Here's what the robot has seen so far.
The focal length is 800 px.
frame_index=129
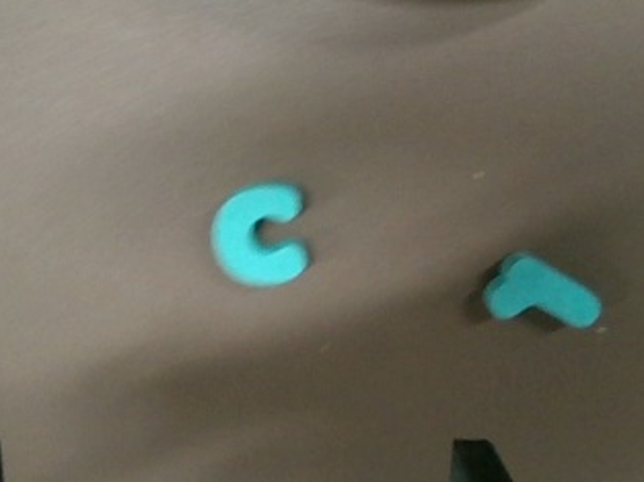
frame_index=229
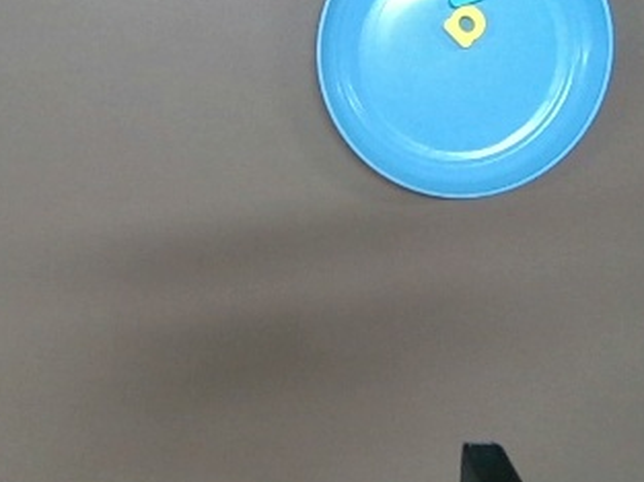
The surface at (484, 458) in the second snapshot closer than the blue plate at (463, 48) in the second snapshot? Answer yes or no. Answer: Yes.
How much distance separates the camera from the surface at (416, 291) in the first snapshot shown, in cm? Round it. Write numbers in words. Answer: Twenty-one centimetres.
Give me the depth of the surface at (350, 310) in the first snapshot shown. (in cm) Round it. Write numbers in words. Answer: Twenty-one centimetres.
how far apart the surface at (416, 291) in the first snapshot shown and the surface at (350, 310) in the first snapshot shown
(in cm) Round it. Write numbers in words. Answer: Two centimetres.
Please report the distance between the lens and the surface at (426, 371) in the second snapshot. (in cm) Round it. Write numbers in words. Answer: Sixty centimetres.
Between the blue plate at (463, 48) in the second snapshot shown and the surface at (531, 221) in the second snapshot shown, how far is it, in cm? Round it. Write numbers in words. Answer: Thirteen centimetres.
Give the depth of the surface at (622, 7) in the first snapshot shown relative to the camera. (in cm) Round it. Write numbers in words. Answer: Nineteen centimetres.
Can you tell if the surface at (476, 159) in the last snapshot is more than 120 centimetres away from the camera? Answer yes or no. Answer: No.
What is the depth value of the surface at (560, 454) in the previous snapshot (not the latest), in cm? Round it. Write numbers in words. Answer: Twenty-two centimetres.
